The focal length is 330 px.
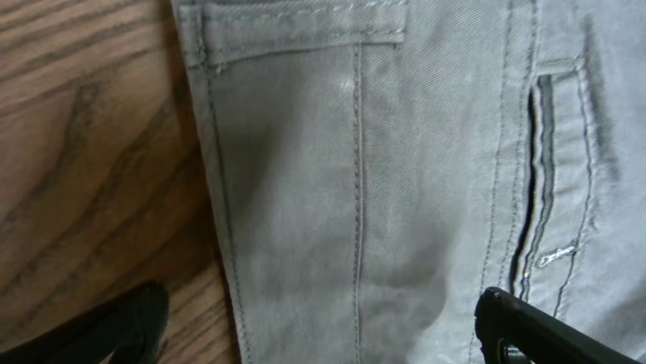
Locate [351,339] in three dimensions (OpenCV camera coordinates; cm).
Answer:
(1.0, 6.0, 12.5)

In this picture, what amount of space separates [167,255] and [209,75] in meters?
0.06

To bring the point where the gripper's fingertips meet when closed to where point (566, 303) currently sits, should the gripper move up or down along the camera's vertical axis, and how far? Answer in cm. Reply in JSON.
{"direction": "down", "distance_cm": 2.4}

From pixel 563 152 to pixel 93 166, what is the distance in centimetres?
16.8

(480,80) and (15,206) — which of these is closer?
(15,206)

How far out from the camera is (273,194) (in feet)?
0.34

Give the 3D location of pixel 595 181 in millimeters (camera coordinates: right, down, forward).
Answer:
(119, -1, 143)

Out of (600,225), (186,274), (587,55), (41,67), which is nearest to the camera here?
(41,67)

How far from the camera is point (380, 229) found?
0.381 feet

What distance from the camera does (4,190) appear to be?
0.277ft

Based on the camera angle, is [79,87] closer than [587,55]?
Yes

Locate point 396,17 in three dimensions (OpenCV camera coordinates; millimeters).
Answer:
(22, -52, 102)

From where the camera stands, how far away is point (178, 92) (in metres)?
0.09

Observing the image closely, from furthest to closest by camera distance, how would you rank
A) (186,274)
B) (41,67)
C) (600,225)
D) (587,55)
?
(600,225) > (587,55) > (186,274) > (41,67)

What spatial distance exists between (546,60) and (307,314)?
12.9cm

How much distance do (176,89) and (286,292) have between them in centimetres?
7.3

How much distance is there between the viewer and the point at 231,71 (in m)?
0.09

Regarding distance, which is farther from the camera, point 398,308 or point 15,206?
point 398,308

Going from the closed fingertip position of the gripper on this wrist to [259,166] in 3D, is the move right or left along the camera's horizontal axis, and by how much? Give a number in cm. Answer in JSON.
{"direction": "left", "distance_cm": 1.9}

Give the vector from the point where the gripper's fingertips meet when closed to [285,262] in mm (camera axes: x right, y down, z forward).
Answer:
(-12, -7, 14)

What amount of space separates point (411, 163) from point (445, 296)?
0.194ft

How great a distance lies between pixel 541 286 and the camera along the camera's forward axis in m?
0.15

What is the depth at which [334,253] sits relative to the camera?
0.11m

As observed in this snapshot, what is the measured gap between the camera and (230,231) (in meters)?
0.10

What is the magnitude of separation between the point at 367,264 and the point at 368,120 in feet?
0.17

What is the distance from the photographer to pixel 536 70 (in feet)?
0.40

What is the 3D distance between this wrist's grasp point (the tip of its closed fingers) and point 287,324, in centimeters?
2.9
